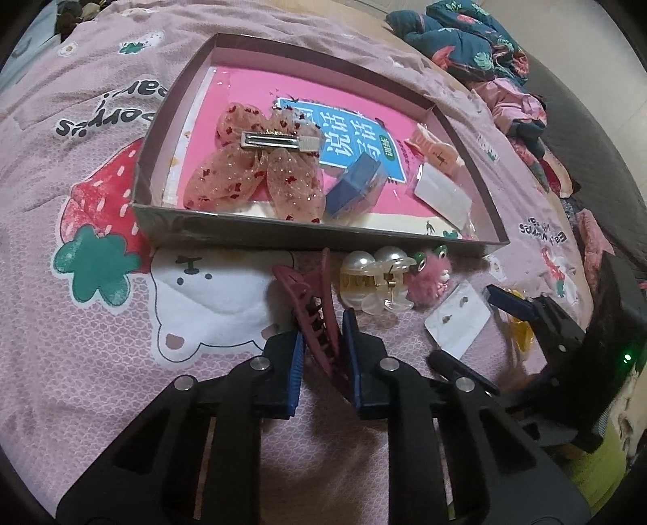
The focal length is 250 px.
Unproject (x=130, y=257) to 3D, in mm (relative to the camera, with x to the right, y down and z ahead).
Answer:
(-101, 0, 101)

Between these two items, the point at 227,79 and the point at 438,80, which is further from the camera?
the point at 438,80

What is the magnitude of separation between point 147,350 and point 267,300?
6.6 centimetres

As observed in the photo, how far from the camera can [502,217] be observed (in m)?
0.295

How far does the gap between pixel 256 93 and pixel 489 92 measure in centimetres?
111.1

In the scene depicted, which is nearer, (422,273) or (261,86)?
(422,273)

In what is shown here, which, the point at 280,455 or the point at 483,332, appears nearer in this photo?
the point at 280,455

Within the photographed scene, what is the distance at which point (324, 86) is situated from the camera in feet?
0.794

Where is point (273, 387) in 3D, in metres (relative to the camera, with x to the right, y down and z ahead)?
(-0.015, 0.040, 0.069)

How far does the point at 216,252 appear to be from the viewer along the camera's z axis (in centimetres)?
12.0

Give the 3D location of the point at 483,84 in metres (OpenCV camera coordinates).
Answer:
(0.713, -0.770, 0.730)

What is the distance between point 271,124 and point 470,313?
0.650 feet

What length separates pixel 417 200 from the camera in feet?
0.716

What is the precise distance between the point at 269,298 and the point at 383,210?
117 millimetres

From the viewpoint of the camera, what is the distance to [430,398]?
6.0 centimetres

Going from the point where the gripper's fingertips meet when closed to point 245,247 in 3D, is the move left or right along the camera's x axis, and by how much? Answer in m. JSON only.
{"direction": "left", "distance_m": 0.041}

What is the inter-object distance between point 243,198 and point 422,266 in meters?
0.115

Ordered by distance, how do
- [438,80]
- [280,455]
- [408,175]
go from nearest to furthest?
1. [280,455]
2. [408,175]
3. [438,80]

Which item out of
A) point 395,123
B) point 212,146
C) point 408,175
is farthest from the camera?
point 395,123

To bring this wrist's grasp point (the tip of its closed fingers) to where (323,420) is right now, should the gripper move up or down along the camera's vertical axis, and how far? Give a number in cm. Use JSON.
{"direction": "down", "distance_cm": 4.9}

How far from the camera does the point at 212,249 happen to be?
11.9cm

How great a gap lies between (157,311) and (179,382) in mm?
48

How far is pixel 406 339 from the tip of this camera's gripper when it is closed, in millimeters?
57

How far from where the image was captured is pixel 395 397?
0.063 meters

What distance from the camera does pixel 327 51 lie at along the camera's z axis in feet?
0.896

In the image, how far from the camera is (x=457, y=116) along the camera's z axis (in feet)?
1.146

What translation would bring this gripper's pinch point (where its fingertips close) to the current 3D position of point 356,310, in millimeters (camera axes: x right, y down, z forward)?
(19, -4, 11)
